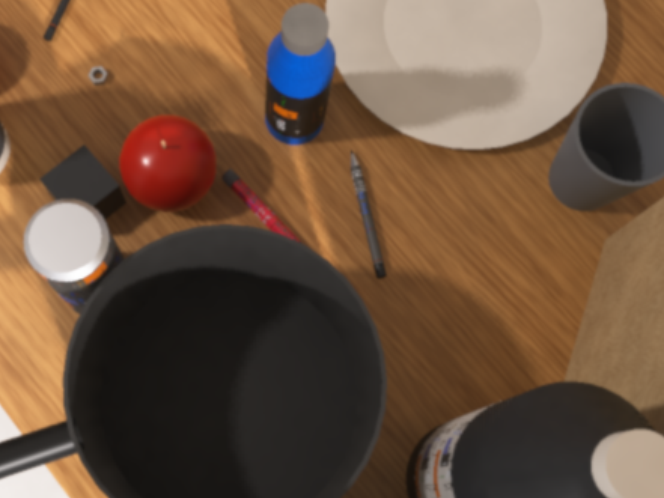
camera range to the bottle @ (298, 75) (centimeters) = 62.8
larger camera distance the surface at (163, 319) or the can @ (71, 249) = surface at (163, 319)
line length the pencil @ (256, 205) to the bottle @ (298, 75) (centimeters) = 12.1
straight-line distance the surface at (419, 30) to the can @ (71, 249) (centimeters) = 35.1
